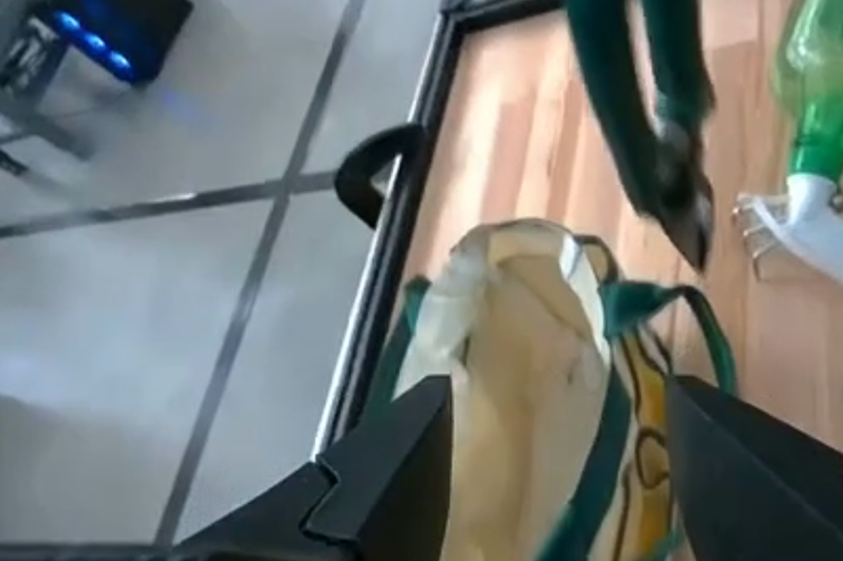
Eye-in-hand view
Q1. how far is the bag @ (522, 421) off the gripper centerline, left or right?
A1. Left by 3 mm

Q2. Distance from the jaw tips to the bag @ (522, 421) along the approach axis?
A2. 167 mm

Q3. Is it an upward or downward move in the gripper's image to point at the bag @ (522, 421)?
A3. Down

